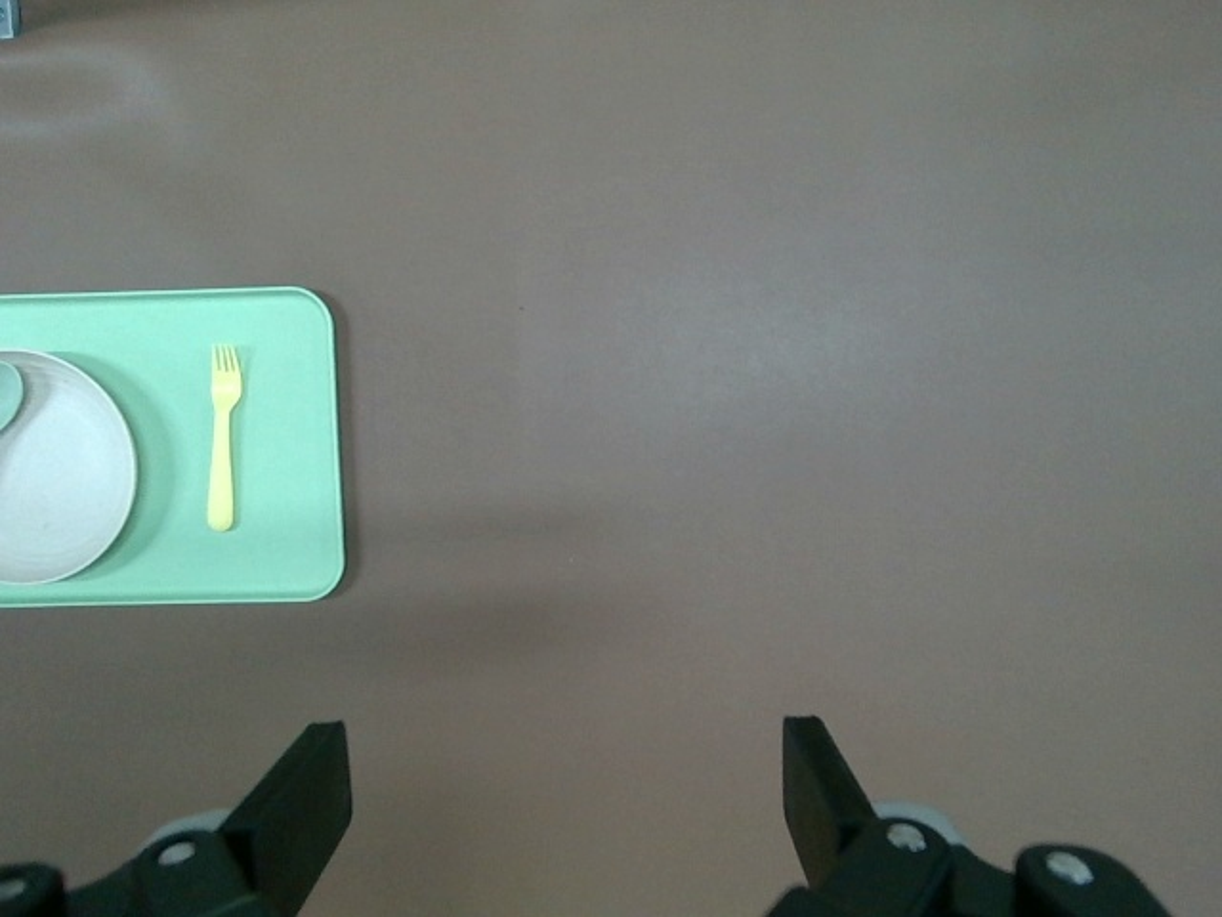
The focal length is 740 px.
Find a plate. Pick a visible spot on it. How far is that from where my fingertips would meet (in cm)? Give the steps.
Where the fingertips would meet: pixel (567, 730), depth: about 16.4 cm
Plate: pixel (65, 449), depth: about 62.7 cm
Ahead = object depth - fingertip depth = 62.7 - 16.4 = 46.3 cm
Right of the fingertips: about -46.0 cm
Down from the fingertips: about -7.0 cm
Total distance = sqrt(ahead^2 + right^2 + down^2) = sqrt(46.3^2 + (-46.0)^2 + (-7.0)^2) = 65.6 cm
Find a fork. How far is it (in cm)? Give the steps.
Position in the image: (226, 373)
Edges: (222, 530), (227, 347)
Size in pixels = sqrt((227 - 222)^2 + (530 - 347)^2) = 183 px
Real size: about 15.6 cm
Depth = focal length * real size / size in pixels = 740 * 15.6 / 183 = 63.1 cm
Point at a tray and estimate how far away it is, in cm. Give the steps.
Position in the image: (142, 342)
Edges: (166, 292), (172, 602)
Size in pixels = sqrt((172 - 166)^2 + (602 - 292)^2) = 310 px
Real size: about 26.5 cm
Depth = focal length * real size / size in pixels = 740 * 26.5 / 310 = 63.3 cm
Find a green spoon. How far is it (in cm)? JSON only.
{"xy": [10, 381], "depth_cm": 61.0}
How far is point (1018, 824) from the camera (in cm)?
63.7
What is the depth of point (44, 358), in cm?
60.6
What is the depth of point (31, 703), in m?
0.648
